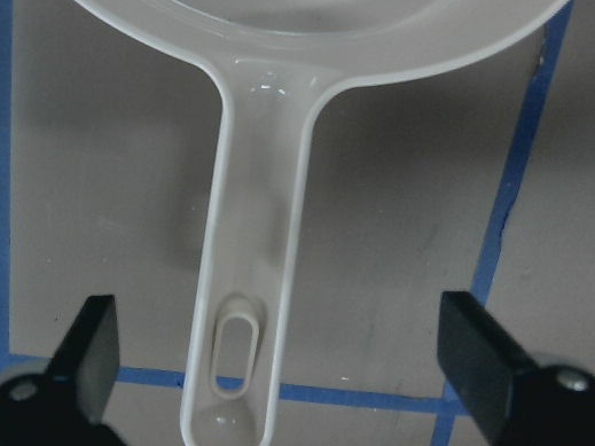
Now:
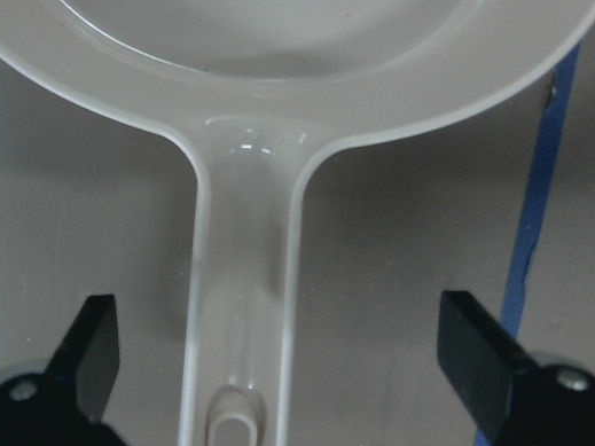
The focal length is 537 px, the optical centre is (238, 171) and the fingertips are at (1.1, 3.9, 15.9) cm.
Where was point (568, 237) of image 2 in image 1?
[543, 197]
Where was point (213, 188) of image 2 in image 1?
[236, 117]
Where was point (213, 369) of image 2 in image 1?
[227, 282]
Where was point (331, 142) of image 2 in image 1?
[340, 82]
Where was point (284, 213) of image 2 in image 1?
[295, 147]
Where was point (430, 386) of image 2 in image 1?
[409, 326]
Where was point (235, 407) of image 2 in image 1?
[241, 309]
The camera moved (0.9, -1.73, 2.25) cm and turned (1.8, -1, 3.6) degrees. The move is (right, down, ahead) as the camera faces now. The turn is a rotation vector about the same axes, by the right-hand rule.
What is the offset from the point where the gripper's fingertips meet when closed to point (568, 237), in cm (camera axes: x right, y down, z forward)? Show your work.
In image 1: (543, 197)
Lens distortion: small
With the camera's turn undone = (543, 197) rotated by (-1.8, 1, -3.6) degrees = (558, 195)
Shift in y = 195 − 237 = -42 px
Pixels from centre = 195 − 171 = 24 px
Depth = (focal length × move down − pixels from centre × move ahead) ÷ shift = (537 × (-1.73) − 24 × 2.25) ÷ (-42) = (-929.01 − 54) ÷ (-42) = -983.01 ÷ (-42) = 23.4 cm
Right of the camera = (x − centre x) × depth ÷ focal length = (568 − 238) × 23.4 ÷ 537 = 14.4 cm
Down from the camera = (y − centre y) × depth ÷ focal length = (237 − 171) × 23.4 ÷ 537 = 2.9 cm
From the fingertips = (right, down, depth) − fingertips = (14.4, 2.9, 23.4) − (1.1, 3.9, 15.9) = (13.3, -1.0, 7.5) cm
Would closing now pinch that exact spot? no
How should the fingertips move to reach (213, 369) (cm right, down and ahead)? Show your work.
In image 1: (227, 282)
Lens distortion: small
With the camera's turn undone = (227, 282) rotated by (-1.8, 1, -3.6) degrees = (244, 300)
Shift in y = 300 − 369 = -69 px
Pixels from centre = 300 − 171 = 129 px
Depth = (focal length × move down − pixels from centre × move ahead) ÷ shift = (537 × (-1.73) − 129 × 2.25) ÷ (-69) = (-929.01 − 290.25) ÷ (-69) = -1219.26 ÷ (-69) = 17.7 cm
Right of the camera = (x − centre x) × depth ÷ focal length = (213 − 238) × 17.7 ÷ 537 = -0.8 cm
Down from the camera = (y − centre y) × depth ÷ focal length = (369 − 171) × 17.7 ÷ 537 = 6.5 cm
From the fingertips = (right, down, depth) − fingertips = (-0.8, 6.5, 17.7) − (1.1, 3.9, 15.9) = (-1.9, 2.6, 1.8) cm
Would closing now pinch that exact spot? no
